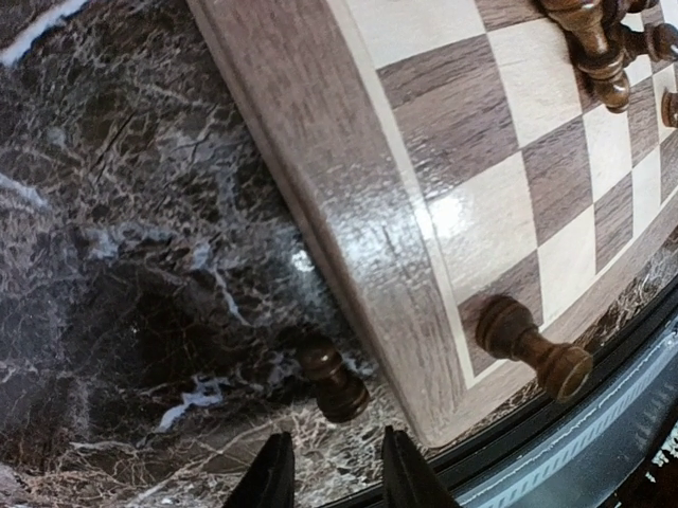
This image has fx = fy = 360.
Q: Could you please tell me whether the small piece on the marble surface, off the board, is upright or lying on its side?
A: Lying on its side
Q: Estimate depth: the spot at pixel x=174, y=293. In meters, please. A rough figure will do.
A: About 0.09 m.
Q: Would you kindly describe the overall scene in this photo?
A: A wooden chessboard with light and dark squares rests at an angle on a dark, veined marble surface. Several dark brown chess pieces are on the board, and another small one lies on the marble beside it. The tips of a black gripper show at the bottom edge.
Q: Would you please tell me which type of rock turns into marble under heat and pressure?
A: Limestone
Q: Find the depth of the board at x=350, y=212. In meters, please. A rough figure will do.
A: About 0.07 m.
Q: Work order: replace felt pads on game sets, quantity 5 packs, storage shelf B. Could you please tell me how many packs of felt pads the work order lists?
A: The work order lists 5 packs of felt pads.
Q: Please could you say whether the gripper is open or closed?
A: Open
